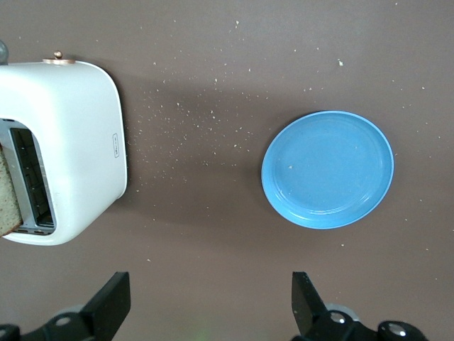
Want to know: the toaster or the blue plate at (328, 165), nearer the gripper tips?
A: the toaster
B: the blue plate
A
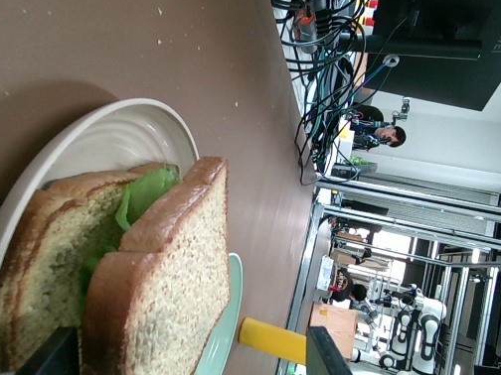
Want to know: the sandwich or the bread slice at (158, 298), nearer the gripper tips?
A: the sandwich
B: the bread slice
B
